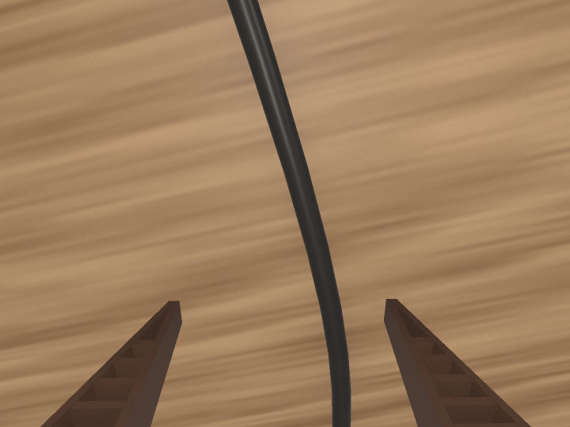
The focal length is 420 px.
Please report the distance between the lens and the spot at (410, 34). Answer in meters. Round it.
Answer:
Approximately 0.08 m.
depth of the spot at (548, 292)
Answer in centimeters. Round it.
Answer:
Close to 11 cm.
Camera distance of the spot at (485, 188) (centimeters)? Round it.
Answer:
The camera is 10 cm from the spot at (485, 188).
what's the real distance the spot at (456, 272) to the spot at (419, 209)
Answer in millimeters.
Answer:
approx 21 mm
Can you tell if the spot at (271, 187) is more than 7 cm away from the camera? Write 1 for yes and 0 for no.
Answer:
1
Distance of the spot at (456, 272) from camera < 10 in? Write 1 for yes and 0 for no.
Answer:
1
